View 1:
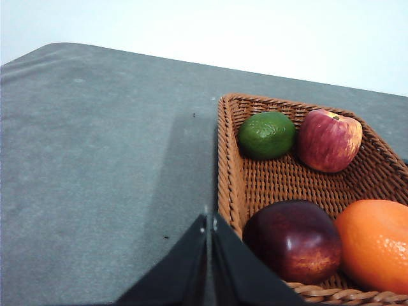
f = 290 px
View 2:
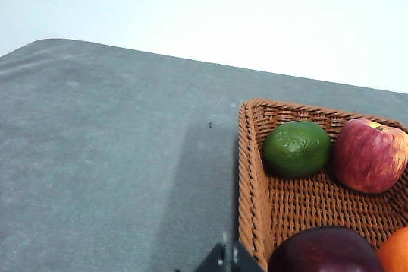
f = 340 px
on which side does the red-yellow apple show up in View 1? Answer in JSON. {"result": "right"}
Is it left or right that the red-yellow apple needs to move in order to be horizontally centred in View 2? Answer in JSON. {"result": "left"}
